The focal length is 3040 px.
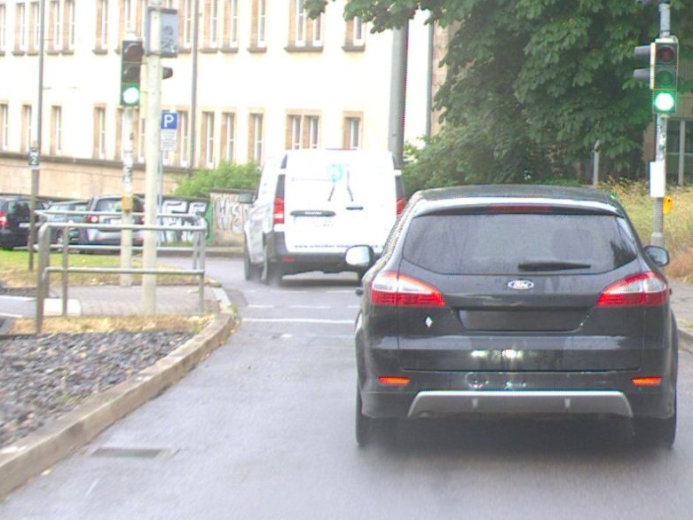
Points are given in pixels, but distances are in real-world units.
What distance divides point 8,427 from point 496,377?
9.10 feet

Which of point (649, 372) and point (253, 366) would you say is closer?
point (649, 372)

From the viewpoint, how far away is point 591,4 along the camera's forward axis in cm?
5174

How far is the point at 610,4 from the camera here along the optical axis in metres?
51.2

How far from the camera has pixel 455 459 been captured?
623 inches

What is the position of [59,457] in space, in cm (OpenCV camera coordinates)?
(-144, 98, 1538)

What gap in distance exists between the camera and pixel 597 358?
15.9 meters

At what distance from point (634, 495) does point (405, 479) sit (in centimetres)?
130

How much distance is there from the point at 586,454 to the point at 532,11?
38.4 metres

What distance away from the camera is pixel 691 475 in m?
15.5

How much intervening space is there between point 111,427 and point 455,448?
2.20m

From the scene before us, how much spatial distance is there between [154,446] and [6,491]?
2.85 meters

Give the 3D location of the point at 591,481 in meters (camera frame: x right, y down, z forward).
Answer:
(1.22, 1.10, 15.14)

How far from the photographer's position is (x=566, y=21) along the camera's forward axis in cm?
5218

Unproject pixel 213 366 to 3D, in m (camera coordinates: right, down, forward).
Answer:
(-0.97, 0.78, 22.36)

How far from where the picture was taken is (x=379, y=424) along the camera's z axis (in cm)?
1661

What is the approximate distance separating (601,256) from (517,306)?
56 centimetres

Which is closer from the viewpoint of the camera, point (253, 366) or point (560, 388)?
point (560, 388)

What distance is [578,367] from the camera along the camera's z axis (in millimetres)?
15850

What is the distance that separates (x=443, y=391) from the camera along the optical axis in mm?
15842
